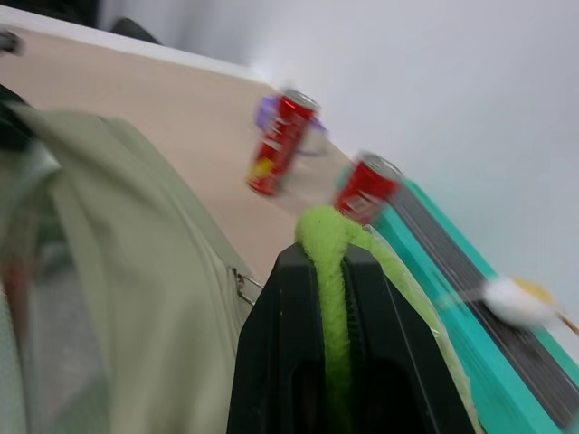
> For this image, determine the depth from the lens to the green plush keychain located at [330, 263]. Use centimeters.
7.8
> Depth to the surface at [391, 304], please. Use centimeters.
6.7
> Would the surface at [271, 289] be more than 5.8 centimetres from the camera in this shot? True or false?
true
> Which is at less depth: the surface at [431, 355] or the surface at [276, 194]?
surface at [431, 355]
